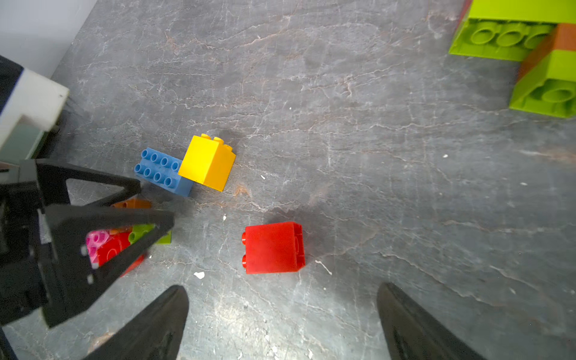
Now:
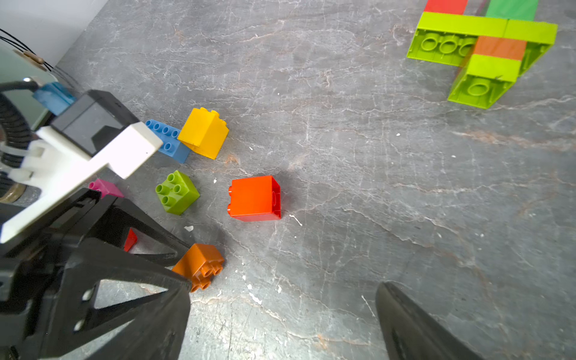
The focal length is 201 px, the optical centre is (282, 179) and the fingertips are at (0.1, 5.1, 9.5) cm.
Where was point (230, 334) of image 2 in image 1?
out of view
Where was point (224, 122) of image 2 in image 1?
[230, 147]
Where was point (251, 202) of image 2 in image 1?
[270, 256]
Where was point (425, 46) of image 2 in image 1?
[477, 39]
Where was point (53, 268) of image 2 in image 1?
out of view
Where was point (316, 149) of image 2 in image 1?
[342, 177]
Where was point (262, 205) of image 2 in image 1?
[284, 261]
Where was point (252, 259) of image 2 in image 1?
[275, 314]
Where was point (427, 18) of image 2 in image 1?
[482, 4]
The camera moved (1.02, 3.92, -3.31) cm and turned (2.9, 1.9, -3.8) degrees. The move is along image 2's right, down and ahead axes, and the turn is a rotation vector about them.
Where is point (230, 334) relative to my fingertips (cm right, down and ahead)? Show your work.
Same point in image 1: out of view, so can't triangulate
Estimated depth ≈ 17.5 cm
Right of the camera ≈ -4.5 cm
Down from the camera ≈ 12.6 cm
Offset = (right, down, depth) - fingertips = (-4.5, 12.6, 17.5) - (0.1, 5.1, 9.5) = (-4.6, 7.5, 8.0) cm
Between the fingers? no
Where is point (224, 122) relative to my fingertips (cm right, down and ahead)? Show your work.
Same point in image 1: (230, 147)
Lens distortion: small, but non-square pixels can throw off triangulation
Estimated depth ≈ 23.7 cm
Right of the camera ≈ -6.7 cm
Down from the camera ≈ -6.2 cm
Offset = (right, down, depth) - fingertips = (-6.7, -6.2, 23.7) - (0.1, 5.1, 9.5) = (-6.8, -11.3, 14.2) cm
Between the fingers? no
